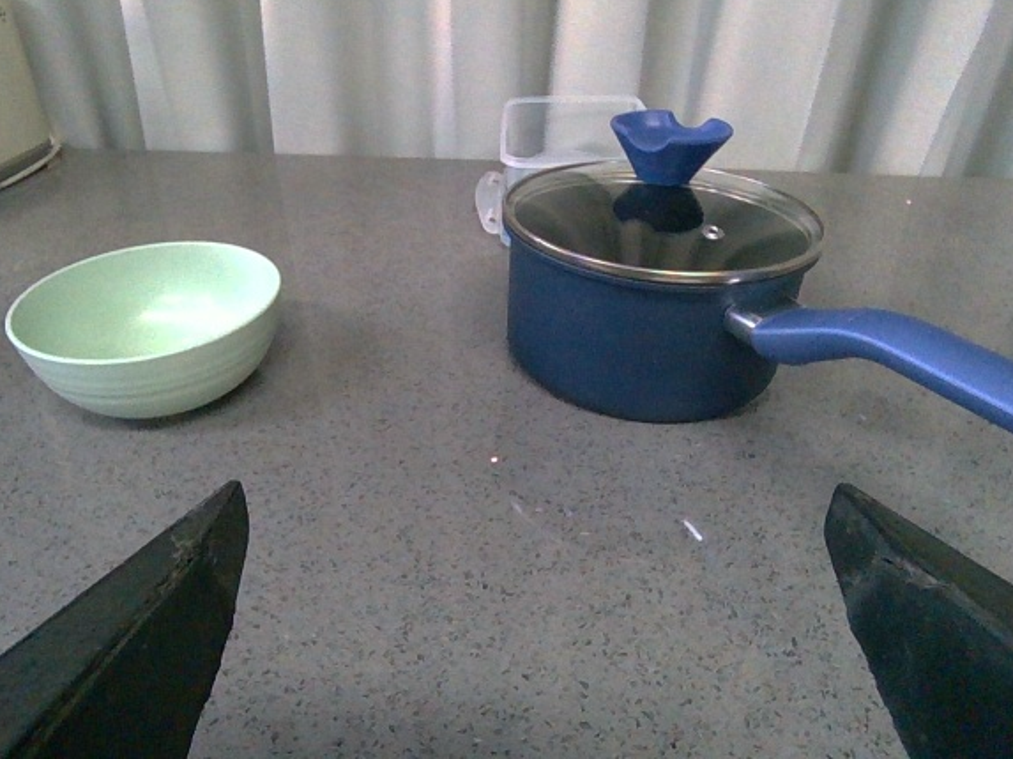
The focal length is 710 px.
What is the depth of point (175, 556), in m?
0.081
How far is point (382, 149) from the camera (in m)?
0.795
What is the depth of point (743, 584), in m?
0.278
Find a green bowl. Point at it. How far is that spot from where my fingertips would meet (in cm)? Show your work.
Where the fingertips would meet: pixel (521, 501), depth ≈ 10.0 cm
Green bowl: pixel (152, 329), depth ≈ 42.3 cm
Forward = object depth - fingertip depth = 42.3 - 10.0 = 32.3 cm
Right of the fingertips ≈ -19.7 cm
Down from the fingertips ≈ -3.0 cm
Total distance = √(forward² + right² + down²) = √(32.3² + (-19.7)² + (-3.0)²) = 38.0 cm
